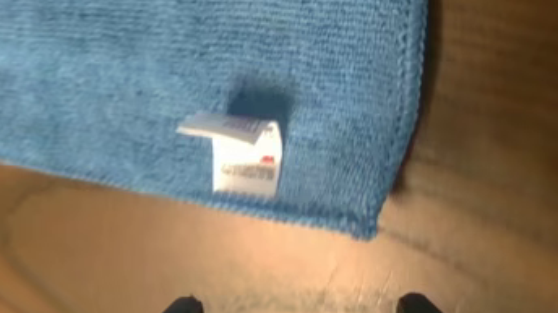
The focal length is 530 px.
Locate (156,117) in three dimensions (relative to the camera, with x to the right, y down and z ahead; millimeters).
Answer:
(-36, -11, 155)

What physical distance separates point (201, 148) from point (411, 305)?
8.1 cm

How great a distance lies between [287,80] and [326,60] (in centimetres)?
1.2

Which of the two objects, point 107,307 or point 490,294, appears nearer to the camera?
point 490,294

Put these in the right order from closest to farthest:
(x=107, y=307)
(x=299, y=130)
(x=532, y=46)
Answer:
(x=532, y=46), (x=299, y=130), (x=107, y=307)

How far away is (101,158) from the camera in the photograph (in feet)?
0.55

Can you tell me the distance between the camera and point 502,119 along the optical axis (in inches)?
4.64

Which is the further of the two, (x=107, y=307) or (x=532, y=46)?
(x=107, y=307)

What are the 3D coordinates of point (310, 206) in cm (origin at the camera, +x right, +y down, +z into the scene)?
(0.8, 1.3, 13.9)

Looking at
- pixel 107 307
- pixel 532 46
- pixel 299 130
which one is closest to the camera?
pixel 532 46

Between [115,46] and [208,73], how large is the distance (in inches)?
1.26

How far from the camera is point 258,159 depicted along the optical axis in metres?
0.14

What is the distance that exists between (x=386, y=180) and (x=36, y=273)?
0.470ft

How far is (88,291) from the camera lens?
0.19 metres

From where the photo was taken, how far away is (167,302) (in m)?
0.18

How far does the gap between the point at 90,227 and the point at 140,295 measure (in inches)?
1.14

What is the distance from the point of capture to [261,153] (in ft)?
0.46

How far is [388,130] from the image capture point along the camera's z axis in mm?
125

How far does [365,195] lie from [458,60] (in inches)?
1.53

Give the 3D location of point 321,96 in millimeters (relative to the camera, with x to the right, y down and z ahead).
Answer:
(11, -15, 133)

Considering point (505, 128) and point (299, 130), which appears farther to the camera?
point (299, 130)

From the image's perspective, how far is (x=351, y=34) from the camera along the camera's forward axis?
0.12 m

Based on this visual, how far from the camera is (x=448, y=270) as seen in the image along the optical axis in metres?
0.13
